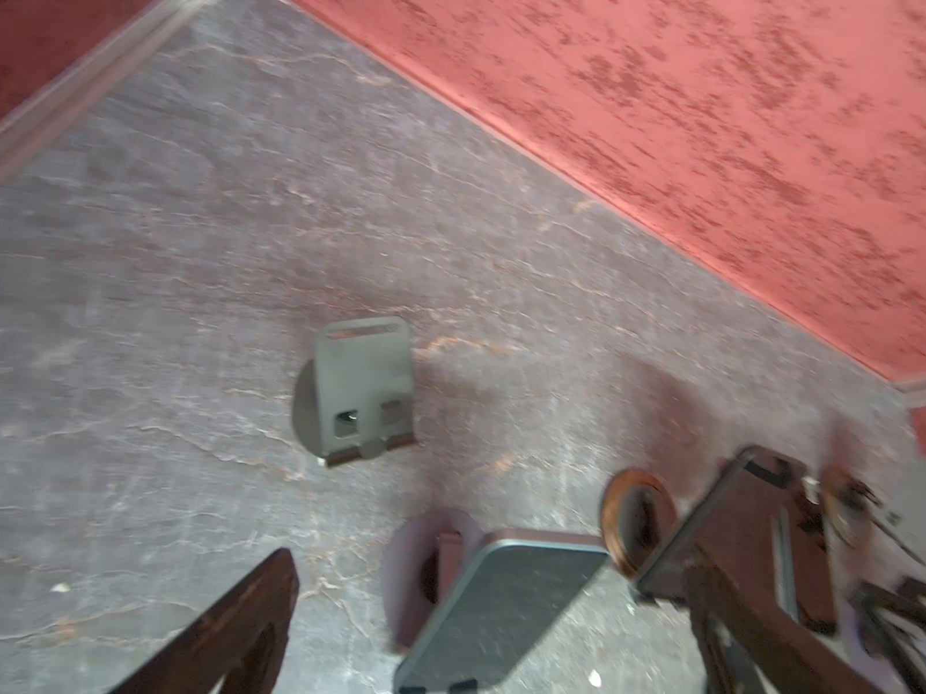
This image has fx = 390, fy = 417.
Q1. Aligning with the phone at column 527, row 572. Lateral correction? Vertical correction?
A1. right by 1.9 cm, down by 8.6 cm

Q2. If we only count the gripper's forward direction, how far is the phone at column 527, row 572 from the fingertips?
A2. 5.9 cm

